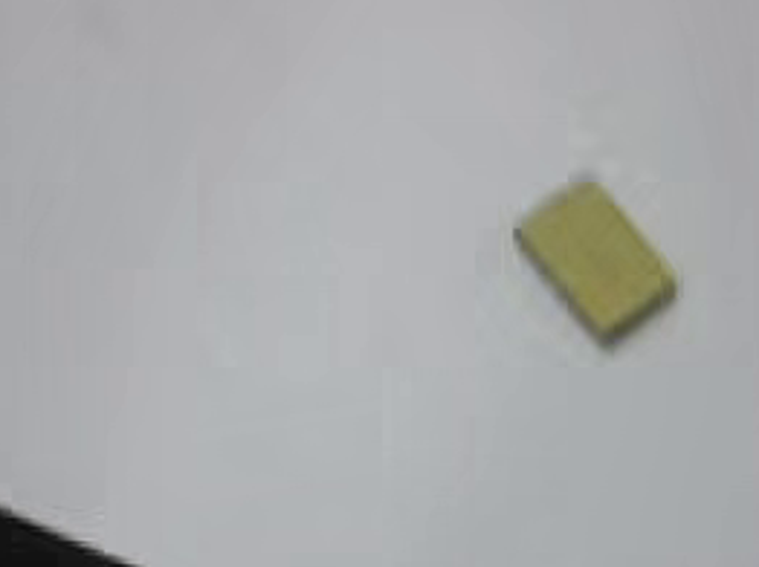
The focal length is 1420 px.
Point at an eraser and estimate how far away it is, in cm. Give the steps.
Location: (598, 264)
Edges: (544, 198), (646, 320)
Span in pixels = sqrt((646 - 544)^2 + (320 - 198)^2) = 159 px
True span: about 3.4 cm
Depth = focal length * true span / span in pixels = 1420 * 3.4 / 159 = 30.4 cm
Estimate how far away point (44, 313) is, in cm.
31.1
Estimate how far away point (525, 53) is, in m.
0.315
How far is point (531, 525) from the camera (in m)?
0.307
